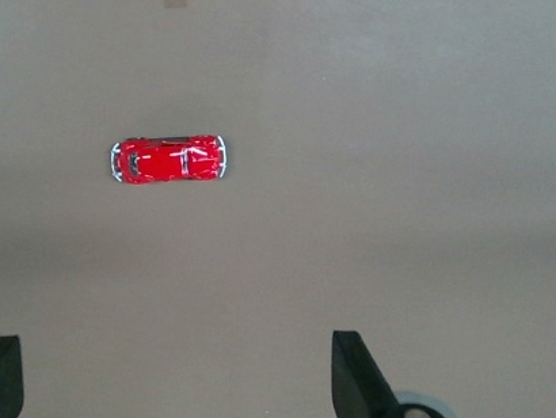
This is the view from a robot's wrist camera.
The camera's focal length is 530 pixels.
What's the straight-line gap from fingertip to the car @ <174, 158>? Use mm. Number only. 366
